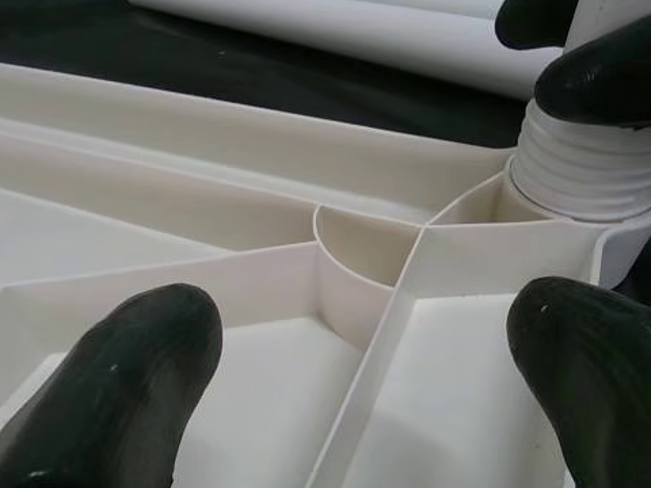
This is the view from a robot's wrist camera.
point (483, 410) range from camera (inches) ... 6.0
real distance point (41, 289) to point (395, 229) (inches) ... 4.9
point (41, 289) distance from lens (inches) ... 7.3
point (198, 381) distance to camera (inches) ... 3.6
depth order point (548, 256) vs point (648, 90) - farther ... point (548, 256)
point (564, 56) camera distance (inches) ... 6.0
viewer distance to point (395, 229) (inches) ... 7.7
